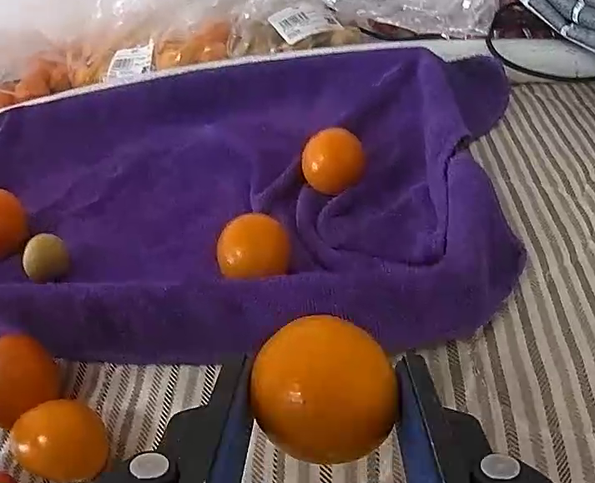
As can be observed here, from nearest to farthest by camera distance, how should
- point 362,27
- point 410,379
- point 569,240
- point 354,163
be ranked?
point 410,379, point 569,240, point 354,163, point 362,27

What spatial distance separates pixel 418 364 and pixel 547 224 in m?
0.151

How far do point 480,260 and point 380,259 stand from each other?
51 millimetres

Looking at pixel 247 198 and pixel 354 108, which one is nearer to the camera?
pixel 247 198

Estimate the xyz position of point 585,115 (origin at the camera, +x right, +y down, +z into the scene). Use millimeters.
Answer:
(188, -83, 293)

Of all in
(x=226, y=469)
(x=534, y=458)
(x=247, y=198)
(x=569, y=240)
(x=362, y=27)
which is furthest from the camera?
(x=362, y=27)

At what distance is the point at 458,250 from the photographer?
180mm

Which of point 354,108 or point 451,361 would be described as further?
point 354,108

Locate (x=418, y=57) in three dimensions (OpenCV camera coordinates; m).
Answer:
(0.075, -0.116, 0.304)

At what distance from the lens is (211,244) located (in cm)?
25.1

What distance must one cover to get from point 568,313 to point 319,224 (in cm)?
11.9

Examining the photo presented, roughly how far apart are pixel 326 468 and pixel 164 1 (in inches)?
16.95

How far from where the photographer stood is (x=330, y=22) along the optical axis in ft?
1.287

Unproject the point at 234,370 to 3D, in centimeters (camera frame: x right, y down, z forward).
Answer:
(-1.4, 2.8, 11.0)

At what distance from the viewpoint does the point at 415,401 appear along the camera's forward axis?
9.9 centimetres

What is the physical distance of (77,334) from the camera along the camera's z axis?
20.3 cm

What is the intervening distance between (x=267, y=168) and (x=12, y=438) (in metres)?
0.186

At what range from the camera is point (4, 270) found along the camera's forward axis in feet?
0.882

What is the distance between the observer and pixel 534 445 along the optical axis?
5.90 inches

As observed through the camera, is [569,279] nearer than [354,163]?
Yes

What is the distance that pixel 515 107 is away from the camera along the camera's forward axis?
309 mm

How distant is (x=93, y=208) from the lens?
11.59 inches
